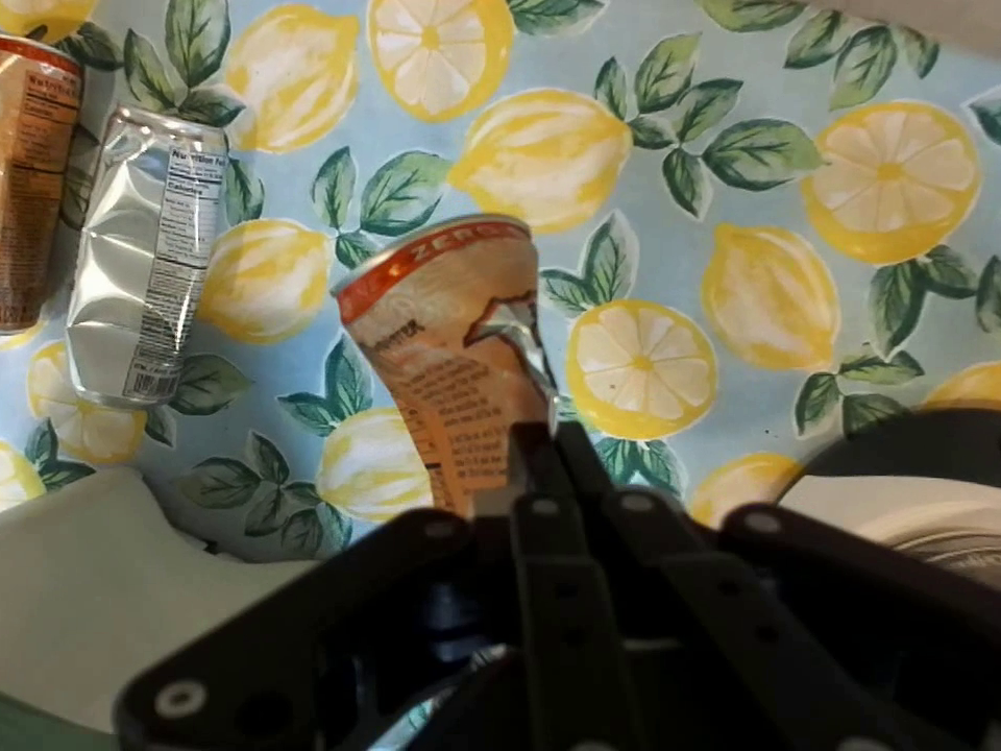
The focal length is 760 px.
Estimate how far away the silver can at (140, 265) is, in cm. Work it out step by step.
Actual size: about 15.3 cm
Opposite edges: (109, 404), (175, 118)
Apparent size = sqrt((175 - 109)^2 + (404 - 118)^2) = 294 px
Depth = focal length * actual size / apparent size = 760 * 15.3 / 294 = 39.6 cm
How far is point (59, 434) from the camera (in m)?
0.479
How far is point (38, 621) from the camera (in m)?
0.300
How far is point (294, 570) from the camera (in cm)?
44.5
